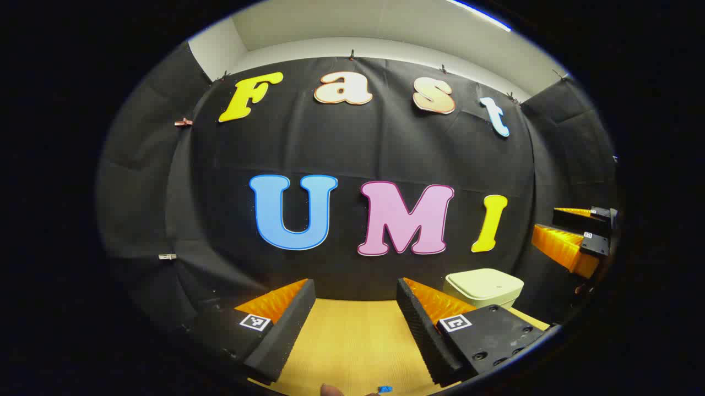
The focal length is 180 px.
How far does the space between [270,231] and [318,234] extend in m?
0.184

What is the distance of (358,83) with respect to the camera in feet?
1.896

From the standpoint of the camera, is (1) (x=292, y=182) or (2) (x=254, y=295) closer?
(1) (x=292, y=182)

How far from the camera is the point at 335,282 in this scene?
66.1 centimetres

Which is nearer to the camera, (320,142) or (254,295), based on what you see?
(320,142)

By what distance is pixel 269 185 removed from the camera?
0.574 meters

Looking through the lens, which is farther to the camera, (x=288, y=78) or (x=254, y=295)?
(x=254, y=295)

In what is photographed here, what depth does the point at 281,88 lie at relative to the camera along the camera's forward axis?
0.566 metres

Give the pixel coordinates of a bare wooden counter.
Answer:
(352, 341)

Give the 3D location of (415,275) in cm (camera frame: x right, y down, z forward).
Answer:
(25.8, 34.4, 65.2)

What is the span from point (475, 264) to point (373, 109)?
0.910 metres

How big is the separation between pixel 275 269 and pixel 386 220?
508 millimetres

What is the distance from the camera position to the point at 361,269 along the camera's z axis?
2.127 ft

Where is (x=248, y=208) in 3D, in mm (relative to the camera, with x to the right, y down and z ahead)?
(-395, 22, 578)

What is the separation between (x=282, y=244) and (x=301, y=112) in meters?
0.575

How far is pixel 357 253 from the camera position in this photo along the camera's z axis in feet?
2.081

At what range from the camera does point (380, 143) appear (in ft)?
1.958

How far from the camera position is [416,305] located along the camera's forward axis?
0.317 ft
